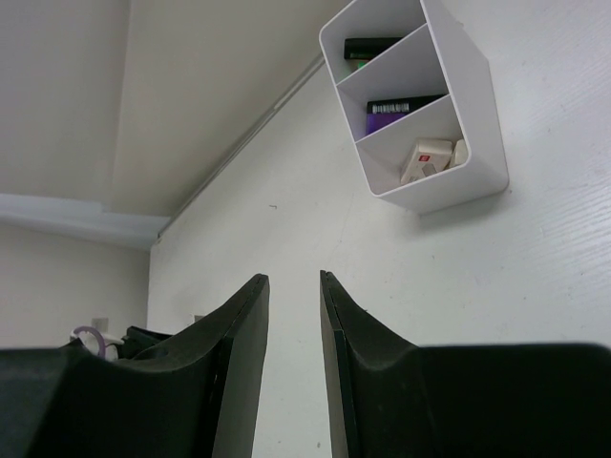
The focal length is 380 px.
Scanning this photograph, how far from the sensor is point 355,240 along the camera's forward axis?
43.3 cm

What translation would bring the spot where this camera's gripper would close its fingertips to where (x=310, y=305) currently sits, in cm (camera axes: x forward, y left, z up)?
(31.7, -0.9, -7.2)

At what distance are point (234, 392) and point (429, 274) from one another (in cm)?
30.2

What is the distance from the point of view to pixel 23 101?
1.969 ft

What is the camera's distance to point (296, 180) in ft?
1.79

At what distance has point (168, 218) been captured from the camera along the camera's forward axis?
0.98 m

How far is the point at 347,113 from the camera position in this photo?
1.106 feet

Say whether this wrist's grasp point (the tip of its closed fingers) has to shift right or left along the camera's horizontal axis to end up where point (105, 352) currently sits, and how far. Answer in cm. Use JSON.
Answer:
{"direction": "left", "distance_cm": 27.0}

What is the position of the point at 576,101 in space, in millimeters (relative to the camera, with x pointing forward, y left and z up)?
(290, -209, 101)

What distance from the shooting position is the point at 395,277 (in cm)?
38.2

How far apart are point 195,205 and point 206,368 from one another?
78.3cm

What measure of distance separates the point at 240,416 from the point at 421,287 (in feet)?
0.97

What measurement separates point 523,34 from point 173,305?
0.73 meters

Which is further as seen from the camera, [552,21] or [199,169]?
[199,169]

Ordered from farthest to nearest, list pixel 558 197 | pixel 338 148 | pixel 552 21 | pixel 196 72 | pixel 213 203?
pixel 213 203, pixel 196 72, pixel 338 148, pixel 552 21, pixel 558 197

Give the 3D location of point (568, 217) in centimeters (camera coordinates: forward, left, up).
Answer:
(27.7, -19.4, 1.1)

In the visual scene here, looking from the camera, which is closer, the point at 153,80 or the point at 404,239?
the point at 404,239

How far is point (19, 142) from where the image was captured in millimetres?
680

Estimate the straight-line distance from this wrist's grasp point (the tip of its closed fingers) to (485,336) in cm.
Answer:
22.5

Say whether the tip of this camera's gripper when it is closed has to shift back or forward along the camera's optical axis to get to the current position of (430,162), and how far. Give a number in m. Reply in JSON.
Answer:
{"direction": "forward", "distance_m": 0.178}

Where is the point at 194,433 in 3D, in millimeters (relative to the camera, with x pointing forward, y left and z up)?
(60, 18, -33)

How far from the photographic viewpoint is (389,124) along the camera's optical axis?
1.006 feet

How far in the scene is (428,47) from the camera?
0.957 ft

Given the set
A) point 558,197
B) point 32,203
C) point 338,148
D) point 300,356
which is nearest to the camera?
point 558,197

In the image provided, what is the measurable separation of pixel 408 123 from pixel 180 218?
2.185 feet

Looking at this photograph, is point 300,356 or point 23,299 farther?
point 23,299

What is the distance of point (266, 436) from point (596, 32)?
531 mm
